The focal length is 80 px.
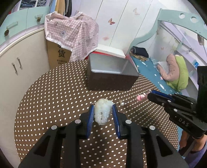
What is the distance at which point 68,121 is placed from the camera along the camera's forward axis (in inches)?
6.02

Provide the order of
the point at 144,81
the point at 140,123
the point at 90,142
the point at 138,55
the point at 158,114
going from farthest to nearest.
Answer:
the point at 138,55 → the point at 144,81 → the point at 158,114 → the point at 140,123 → the point at 90,142

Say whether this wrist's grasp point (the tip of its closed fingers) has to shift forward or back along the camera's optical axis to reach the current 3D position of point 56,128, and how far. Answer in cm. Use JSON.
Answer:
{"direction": "back", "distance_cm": 6.8}

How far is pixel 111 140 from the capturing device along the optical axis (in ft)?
0.485

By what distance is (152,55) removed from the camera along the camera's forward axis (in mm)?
1475

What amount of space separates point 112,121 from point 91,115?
10.6 centimetres

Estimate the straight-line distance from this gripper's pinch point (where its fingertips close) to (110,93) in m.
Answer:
0.109

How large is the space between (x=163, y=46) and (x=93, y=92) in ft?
6.347

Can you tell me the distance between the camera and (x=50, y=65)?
0.924 m

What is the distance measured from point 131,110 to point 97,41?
1267 millimetres

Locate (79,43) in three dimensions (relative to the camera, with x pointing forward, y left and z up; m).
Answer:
(0.659, 0.231, 0.413)

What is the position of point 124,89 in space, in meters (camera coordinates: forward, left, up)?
(0.253, -0.066, -0.008)

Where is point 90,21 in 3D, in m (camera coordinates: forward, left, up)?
(0.812, 0.183, 0.894)

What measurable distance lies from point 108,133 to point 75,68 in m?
0.231

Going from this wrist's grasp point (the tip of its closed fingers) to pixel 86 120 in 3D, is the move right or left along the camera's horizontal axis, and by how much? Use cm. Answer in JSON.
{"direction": "left", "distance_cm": 1.9}

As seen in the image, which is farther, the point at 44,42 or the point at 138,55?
the point at 138,55

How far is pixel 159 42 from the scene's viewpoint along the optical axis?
121.4 centimetres

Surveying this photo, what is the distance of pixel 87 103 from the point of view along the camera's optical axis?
0.196 m

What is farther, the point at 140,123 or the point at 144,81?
the point at 144,81

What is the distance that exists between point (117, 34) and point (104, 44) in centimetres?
31.5

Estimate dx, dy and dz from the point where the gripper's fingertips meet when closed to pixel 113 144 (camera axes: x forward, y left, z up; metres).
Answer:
(0.012, -0.020, -0.092)

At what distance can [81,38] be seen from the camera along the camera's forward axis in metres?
0.643

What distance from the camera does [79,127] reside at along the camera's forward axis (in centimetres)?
7.1

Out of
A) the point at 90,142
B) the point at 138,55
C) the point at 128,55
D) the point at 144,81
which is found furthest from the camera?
the point at 128,55

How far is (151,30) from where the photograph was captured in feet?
3.466

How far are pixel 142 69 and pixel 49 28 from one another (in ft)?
4.329

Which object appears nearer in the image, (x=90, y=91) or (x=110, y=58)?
(x=90, y=91)
